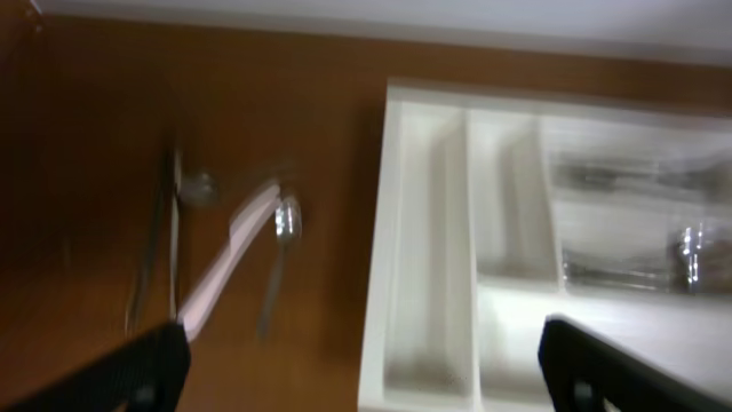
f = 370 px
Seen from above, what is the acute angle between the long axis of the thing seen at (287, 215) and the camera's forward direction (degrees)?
0
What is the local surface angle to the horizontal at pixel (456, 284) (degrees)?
74
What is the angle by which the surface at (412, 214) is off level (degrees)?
1
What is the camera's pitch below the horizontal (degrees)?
61
